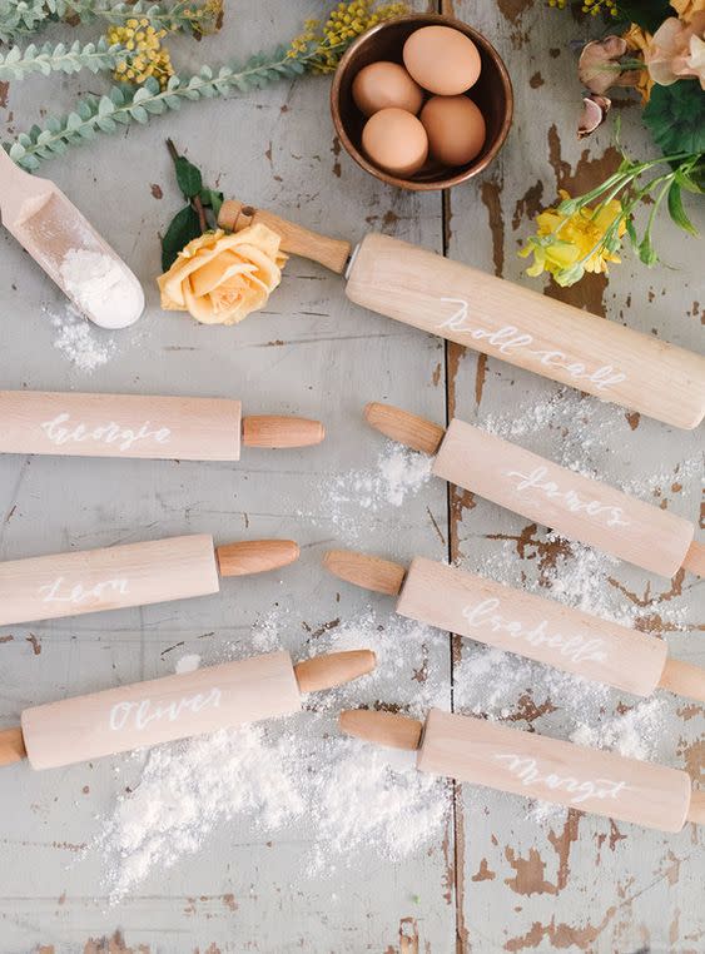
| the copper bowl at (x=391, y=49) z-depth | 109.5 cm. |
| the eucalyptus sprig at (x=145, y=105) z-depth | 111.9 cm. |
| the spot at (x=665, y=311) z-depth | 114.0 cm. |
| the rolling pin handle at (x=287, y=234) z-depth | 109.3 cm. |
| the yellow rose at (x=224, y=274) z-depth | 103.9 cm. |
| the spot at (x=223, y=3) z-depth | 113.9 cm. |
